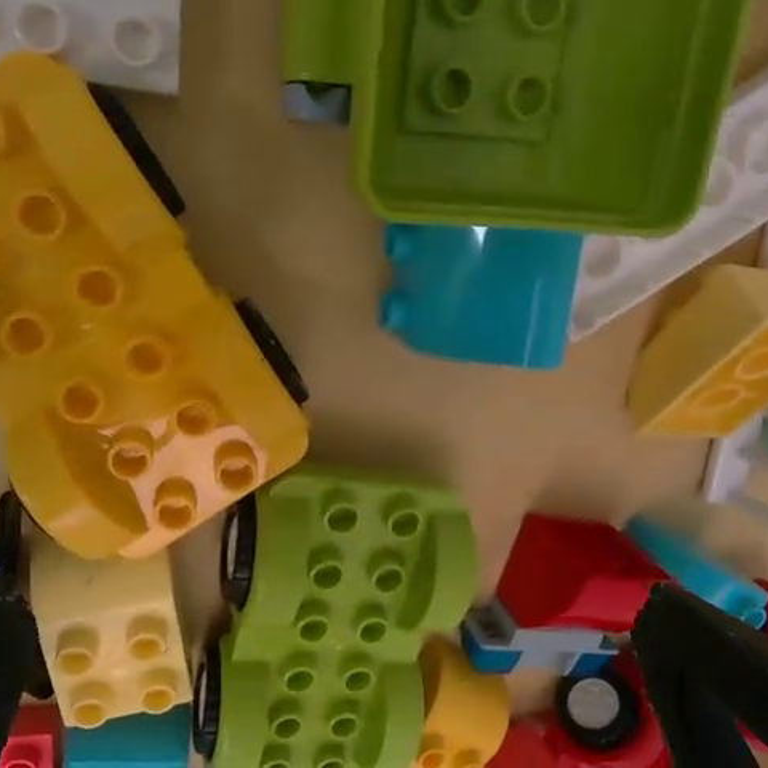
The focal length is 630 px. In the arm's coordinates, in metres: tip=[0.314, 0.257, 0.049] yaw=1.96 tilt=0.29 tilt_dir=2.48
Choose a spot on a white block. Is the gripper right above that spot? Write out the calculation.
White block: pixel (120, 40)
Where the gripper would land: (275, 476)
Gap right in the image ~ -0.024 m
Gap up in the image ~ 0.089 m
Image right, in the arm's axes = (cos(yaw), sin(yaw)) = (cos(1.96), sin(1.96)) = (-0.379, 0.925)
Image up, in the arm's axes = (-sin(yaw), cos(yaw)) = (-0.925, -0.379)
Move = gap right * image right + gap up * image up = -0.024 * (-0.379, 0.925) + 0.089 * (-0.925, -0.379) = (-0.073, -0.056) m
New position = tip + move = (0.314, 0.257) + (-0.073, -0.056) = (0.241, 0.201) m
Distance to move = sqrt((-0.073)**2 + (-0.056)**2) = 0.092 m
Lined up (within 0.02 m)? 0.092 >= 0.02, so no
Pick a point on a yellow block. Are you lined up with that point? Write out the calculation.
Yellow block: pixel (748, 340)
Where the gripper would land: (275, 476)
Gap right in the image ~ 0.111 m
Gap up in the image ~ 0.027 m
Image right, in the arm's axes = (cos(yaw), sin(yaw)) = (cos(1.96), sin(1.96)) = (-0.379, 0.925)
Image up, in the arm's axes = (-sin(yaw), cos(yaw)) = (-0.925, -0.379)
Move = gap right * image right + gap up * image up = 0.111 * (-0.379, 0.925) + 0.027 * (-0.925, -0.379) = (-0.067, 0.092) m
New position = tip + move = (0.314, 0.257) + (-0.067, 0.092) = (0.247, 0.349) m
Distance to move = sqrt((-0.067)**2 + 0.092**2) = 0.114 m
Lined up (within 0.02 m)? 0.114 >= 0.02, so no
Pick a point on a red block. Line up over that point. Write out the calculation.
Red block: pixel (573, 572)
Where the gripper would land: (275, 476)
Gap right in the image ~ 0.080 m
Gap up in the image ~ -0.038 m
Image right, in the arm's axes = (cos(yaw), sin(yaw)) = (cos(1.96), sin(1.96)) = (-0.379, 0.925)
Image up, in the arm's axes = (-sin(yaw), cos(yaw)) = (-0.925, -0.379)
Move = gap right * image right + gap up * image up = 0.080 * (-0.379, 0.925) + (-0.038) * (-0.925, -0.379) = (0.005, 0.088) m
New position = tip + move = (0.314, 0.257) + (0.005, 0.088) = (0.319, 0.345) m
Distance to move = sqrt(0.005**2 + 0.088**2) = 0.088 m
Lined up before moving (within 0.02 m)? 0.088 >= 0.02, so no
